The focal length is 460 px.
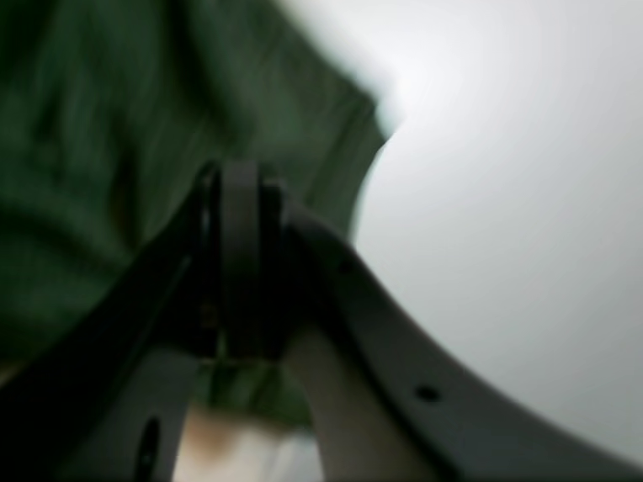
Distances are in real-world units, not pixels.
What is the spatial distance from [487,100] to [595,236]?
4.99 inches

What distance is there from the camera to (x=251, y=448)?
23.2cm

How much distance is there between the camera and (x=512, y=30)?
0.32 meters

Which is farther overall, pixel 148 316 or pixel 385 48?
pixel 385 48

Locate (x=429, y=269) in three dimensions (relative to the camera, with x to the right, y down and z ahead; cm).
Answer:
(6.1, 1.6, 28.2)

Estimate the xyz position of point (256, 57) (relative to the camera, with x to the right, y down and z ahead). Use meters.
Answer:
(-0.034, -0.093, 0.229)

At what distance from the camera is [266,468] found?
236 millimetres

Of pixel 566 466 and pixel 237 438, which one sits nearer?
pixel 566 466

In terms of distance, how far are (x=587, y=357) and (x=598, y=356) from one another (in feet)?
0.04

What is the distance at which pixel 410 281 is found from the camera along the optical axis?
0.28 meters

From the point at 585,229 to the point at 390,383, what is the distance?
332mm

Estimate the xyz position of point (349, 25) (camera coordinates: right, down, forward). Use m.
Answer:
(0.015, -0.121, 0.260)

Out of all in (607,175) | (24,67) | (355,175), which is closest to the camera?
(24,67)

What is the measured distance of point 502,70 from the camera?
31.3cm

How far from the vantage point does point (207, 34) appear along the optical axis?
0.22 m

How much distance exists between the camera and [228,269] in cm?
9.2

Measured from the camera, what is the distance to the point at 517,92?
0.32 meters

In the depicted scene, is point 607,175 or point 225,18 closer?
point 225,18

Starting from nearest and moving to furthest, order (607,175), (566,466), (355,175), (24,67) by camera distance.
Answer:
1. (566,466)
2. (24,67)
3. (355,175)
4. (607,175)

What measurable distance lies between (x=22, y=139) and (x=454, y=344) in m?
0.25

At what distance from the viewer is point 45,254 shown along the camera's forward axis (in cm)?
18.7

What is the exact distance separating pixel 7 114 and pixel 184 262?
0.16m
